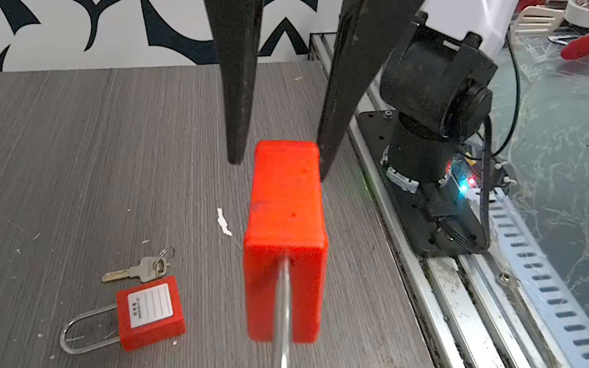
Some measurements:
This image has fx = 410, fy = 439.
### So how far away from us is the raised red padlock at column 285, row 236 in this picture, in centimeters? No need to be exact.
10

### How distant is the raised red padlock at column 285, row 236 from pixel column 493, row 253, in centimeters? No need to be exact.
34

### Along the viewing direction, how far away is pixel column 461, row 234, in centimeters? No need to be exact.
38

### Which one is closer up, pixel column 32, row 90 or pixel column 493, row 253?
pixel column 493, row 253

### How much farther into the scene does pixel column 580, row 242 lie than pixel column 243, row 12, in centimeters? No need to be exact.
28

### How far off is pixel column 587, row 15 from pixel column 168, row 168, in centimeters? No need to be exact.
67

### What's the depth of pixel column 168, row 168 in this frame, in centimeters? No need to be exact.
44

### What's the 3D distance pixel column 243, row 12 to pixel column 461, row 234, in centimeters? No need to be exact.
32

